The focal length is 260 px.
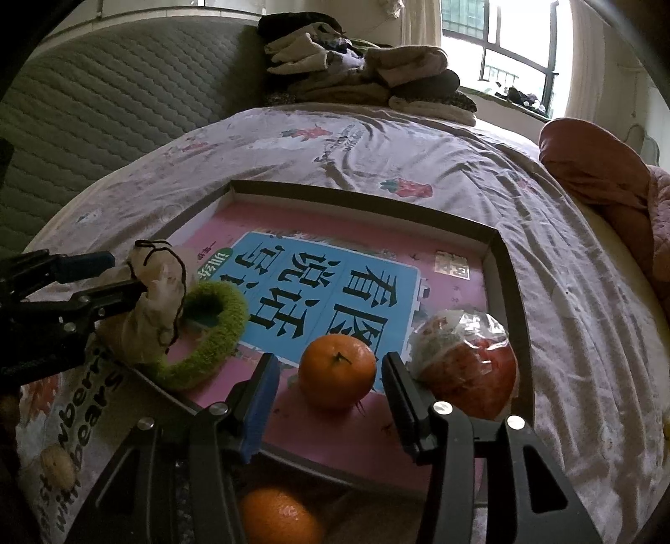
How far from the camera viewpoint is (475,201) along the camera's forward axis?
0.976 feet

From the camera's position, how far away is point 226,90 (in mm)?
756

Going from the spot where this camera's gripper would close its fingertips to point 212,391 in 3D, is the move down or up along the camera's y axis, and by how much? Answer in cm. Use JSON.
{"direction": "down", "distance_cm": 2.0}

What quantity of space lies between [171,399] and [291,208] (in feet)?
0.729

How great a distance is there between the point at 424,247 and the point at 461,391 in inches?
6.26

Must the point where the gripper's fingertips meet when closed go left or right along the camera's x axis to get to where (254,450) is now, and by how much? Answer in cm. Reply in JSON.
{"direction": "left", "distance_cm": 2.6}

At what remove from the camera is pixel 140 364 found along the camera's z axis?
113mm

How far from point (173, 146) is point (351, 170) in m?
0.528

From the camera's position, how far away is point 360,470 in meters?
0.103

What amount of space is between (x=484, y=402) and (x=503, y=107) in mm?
2867

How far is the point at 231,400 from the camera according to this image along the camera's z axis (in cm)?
7.9

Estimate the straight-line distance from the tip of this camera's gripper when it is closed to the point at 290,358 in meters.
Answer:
0.031

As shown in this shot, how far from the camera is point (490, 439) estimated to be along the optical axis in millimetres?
60

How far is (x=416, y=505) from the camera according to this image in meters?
0.090

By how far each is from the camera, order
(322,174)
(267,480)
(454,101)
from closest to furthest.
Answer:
(267,480) → (322,174) → (454,101)

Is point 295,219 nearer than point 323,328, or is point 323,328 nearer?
point 323,328

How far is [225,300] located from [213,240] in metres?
0.112

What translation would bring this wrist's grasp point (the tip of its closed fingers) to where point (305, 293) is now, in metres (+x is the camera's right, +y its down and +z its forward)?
(-0.020, -0.036, 0.054)

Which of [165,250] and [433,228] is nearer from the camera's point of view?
[165,250]

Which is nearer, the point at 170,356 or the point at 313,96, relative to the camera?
the point at 170,356

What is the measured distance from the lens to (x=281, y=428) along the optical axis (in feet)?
0.387

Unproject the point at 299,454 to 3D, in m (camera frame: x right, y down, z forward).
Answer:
(-0.016, 0.080, 0.108)

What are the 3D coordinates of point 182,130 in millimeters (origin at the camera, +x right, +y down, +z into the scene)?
(-529, -574, 660)

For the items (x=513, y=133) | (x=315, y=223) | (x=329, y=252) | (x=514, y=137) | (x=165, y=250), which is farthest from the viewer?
(x=513, y=133)

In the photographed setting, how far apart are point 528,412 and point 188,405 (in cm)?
18.3

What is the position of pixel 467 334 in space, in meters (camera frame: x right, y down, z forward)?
(0.059, 0.018, 0.100)

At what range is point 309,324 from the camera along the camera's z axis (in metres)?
0.165
